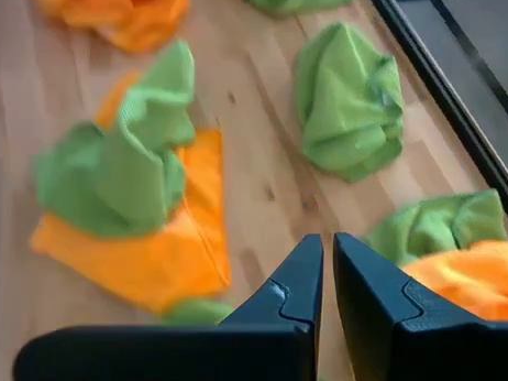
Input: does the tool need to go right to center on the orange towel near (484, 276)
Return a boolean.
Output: True
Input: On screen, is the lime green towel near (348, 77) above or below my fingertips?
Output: Above.
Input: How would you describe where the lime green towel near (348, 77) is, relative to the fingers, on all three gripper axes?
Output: Right: 4.8 cm, up: 3.3 cm and forward: 37.1 cm.
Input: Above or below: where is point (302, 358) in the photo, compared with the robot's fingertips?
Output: Below.
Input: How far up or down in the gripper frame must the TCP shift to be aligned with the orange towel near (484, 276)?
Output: Down: 14.2 cm.
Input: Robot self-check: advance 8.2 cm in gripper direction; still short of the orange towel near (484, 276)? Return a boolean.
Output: True
